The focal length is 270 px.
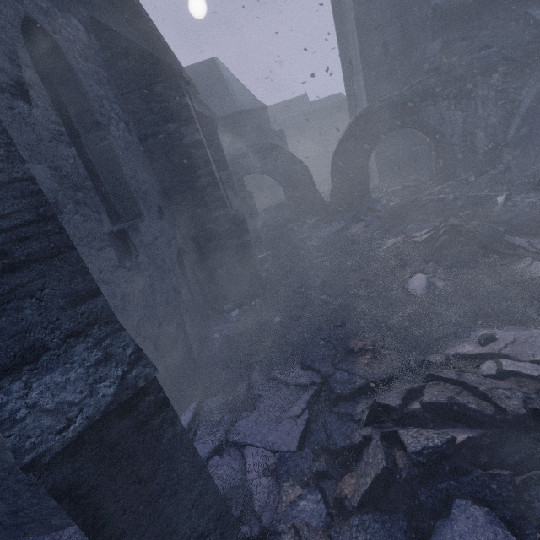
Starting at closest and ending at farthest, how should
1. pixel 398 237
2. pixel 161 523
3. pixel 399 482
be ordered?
1. pixel 161 523
2. pixel 399 482
3. pixel 398 237

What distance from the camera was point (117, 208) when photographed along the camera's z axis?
4566 millimetres

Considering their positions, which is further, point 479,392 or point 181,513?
point 479,392

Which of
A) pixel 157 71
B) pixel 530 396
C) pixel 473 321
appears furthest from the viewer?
pixel 157 71

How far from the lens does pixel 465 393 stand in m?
2.37

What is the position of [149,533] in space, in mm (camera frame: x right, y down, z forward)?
(-682, 1495, 1531)

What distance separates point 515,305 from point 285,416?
342 cm

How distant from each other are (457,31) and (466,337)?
16132 millimetres

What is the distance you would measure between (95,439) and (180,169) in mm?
5309

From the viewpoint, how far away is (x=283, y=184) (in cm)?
1239

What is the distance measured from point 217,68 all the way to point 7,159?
2580 centimetres

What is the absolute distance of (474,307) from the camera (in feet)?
13.1

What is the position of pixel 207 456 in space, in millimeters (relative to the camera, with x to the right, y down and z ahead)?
(-693, 2089, 3018)

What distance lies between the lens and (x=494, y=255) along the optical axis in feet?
16.0

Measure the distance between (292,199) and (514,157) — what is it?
887 centimetres

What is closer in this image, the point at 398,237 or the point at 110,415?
the point at 110,415

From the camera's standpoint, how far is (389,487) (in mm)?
2098

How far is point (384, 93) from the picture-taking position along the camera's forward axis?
15312mm

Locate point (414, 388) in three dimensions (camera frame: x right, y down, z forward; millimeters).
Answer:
(1459, 1195, 2723)

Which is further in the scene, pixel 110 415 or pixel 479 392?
pixel 479 392

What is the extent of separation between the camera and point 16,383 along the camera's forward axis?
4.07ft

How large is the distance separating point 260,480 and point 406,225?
284 inches

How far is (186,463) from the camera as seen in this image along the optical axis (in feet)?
5.58
